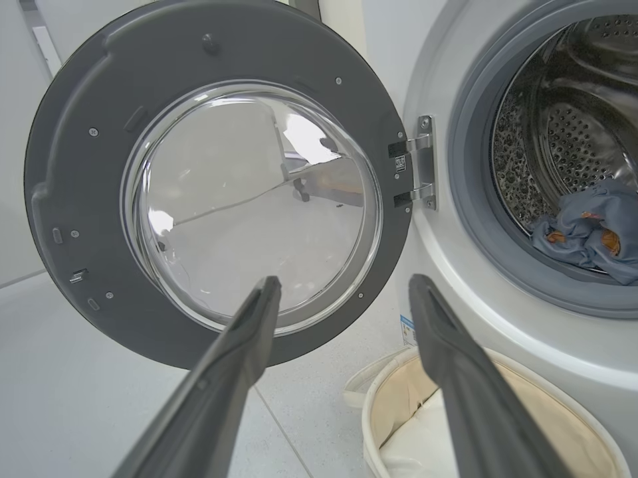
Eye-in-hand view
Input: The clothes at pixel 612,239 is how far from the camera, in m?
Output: 0.38
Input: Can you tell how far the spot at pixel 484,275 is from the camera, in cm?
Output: 48
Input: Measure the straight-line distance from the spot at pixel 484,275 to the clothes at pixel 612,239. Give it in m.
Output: 0.17
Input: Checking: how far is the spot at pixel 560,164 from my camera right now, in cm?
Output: 63
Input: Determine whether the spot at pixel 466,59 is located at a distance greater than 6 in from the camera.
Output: yes
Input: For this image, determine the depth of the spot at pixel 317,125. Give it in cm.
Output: 41
